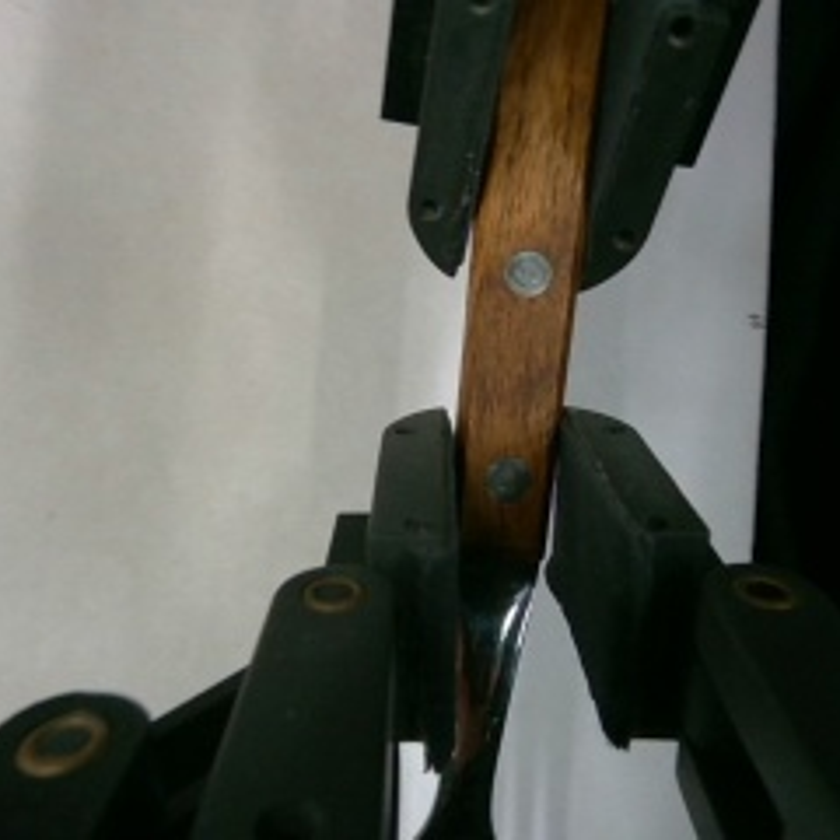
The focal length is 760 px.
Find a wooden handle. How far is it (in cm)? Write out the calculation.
Position in the image: (530, 211)
Opposite edges: (470, 272), (578, 282)
Apparent size = √((578 − 470)² + (282 − 272)²) = 108 px
True size ≈ 1.2 cm
Distance = focal length × true size / apparent size = 760 × 1.2 / 108 = 8.4 cm
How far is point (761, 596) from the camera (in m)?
0.067
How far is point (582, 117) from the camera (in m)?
0.084
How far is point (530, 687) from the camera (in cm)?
15.2
